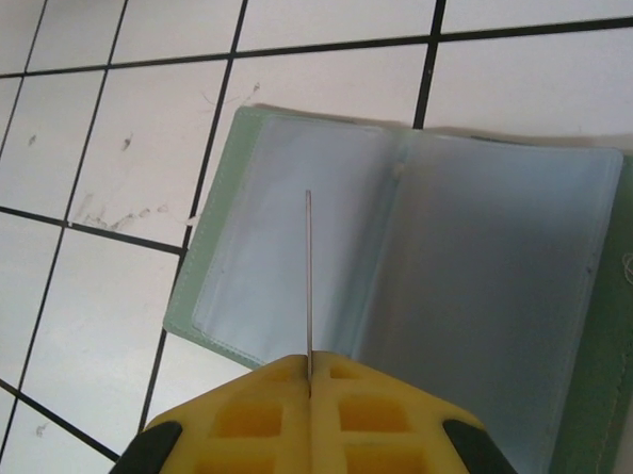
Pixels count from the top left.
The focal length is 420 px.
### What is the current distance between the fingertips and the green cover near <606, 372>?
3.3 inches

